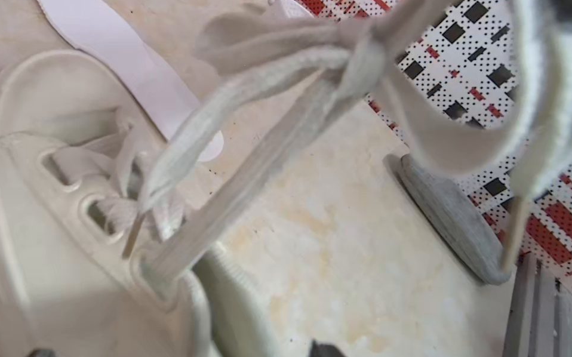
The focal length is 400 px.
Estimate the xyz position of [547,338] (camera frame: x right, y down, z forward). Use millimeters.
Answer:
(272, 160, 547)

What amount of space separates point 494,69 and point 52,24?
560 millimetres

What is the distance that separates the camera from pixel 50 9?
1.021ft

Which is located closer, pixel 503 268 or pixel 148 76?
pixel 148 76

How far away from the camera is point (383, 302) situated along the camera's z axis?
1.320 feet

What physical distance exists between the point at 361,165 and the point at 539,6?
0.449 meters

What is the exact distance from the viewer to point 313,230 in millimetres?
395

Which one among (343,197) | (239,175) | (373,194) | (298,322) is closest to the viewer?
(239,175)

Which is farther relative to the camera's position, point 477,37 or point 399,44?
point 477,37

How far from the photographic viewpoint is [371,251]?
43.6 cm

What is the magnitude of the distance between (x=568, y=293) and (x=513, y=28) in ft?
2.252

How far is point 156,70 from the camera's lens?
0.363m

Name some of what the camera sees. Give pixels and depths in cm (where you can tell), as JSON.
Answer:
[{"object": "cream shoe", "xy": [48, 184]}, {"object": "white insole", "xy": [99, 35], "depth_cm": 34.0}]

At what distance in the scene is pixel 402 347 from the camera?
38.6cm

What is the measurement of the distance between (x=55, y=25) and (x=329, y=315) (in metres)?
0.325

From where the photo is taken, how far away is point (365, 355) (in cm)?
35.2

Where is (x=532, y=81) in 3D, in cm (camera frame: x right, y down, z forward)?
(3.9, -1.6, 7.9)

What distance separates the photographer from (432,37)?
2.076 feet
